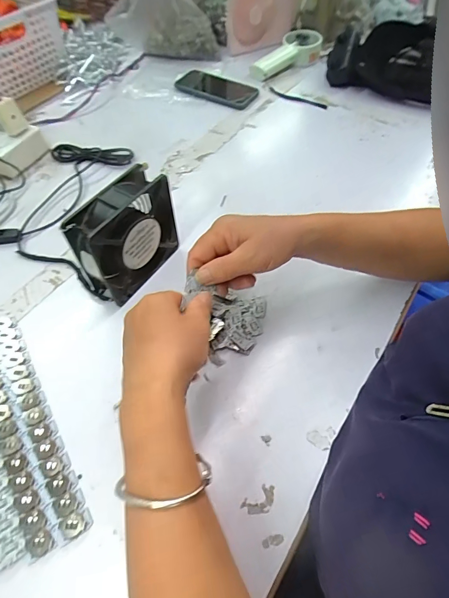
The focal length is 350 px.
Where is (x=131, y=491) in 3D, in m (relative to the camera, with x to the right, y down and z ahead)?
(-0.057, 0.118, 0.216)

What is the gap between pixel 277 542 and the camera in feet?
0.96

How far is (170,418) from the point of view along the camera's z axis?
0.740 feet

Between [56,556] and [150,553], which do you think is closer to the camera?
[150,553]

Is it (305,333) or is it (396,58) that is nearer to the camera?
(305,333)

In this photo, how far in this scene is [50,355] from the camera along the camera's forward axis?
393 mm

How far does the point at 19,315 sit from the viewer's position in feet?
1.38

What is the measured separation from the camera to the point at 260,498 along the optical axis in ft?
1.02

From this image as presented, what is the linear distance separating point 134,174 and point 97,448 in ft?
0.94

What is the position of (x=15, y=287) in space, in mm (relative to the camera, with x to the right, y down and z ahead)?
(-264, -14, 447)

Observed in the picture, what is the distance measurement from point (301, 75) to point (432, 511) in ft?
2.85

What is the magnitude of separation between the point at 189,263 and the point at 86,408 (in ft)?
0.60

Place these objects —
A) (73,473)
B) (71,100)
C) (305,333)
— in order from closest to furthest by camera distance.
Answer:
1. (73,473)
2. (305,333)
3. (71,100)

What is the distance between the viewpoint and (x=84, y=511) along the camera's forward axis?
1.004 feet

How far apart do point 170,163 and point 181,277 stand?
0.754ft

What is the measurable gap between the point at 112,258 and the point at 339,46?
27.43 inches

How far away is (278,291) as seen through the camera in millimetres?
439

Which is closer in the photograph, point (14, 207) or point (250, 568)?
point (250, 568)

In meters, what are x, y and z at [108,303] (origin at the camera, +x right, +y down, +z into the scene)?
(-0.140, 0.005, 0.428)

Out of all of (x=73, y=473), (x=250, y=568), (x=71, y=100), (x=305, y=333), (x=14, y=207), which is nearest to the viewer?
(x=250, y=568)

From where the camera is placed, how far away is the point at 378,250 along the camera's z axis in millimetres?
379

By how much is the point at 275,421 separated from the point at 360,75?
2.432 feet

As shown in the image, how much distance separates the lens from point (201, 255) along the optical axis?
0.34m
